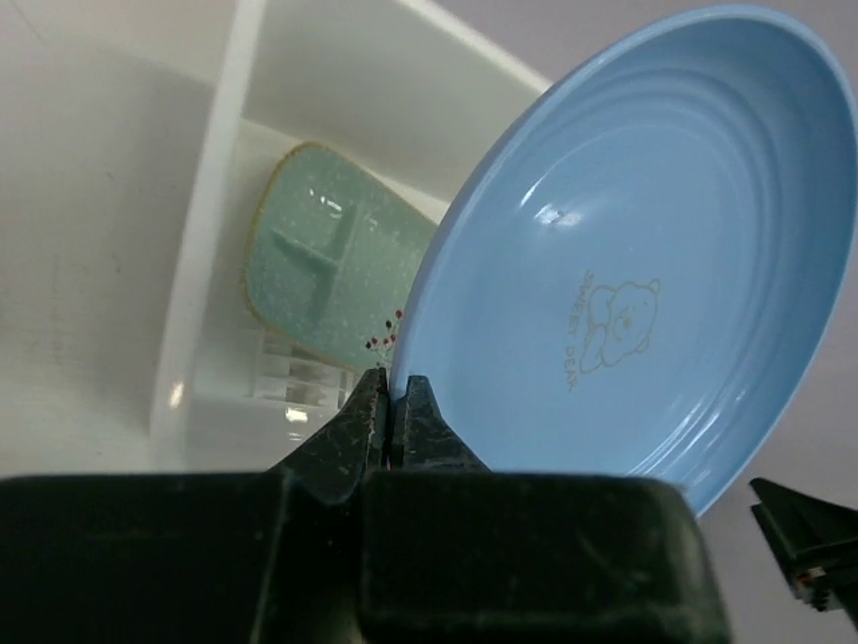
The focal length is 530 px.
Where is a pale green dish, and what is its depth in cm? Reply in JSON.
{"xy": [338, 244], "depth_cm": 36.3}
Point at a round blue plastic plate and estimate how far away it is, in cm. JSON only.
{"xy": [624, 295], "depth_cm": 18.9}
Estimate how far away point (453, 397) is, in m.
0.167
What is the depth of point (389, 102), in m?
0.343
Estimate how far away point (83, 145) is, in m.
0.322
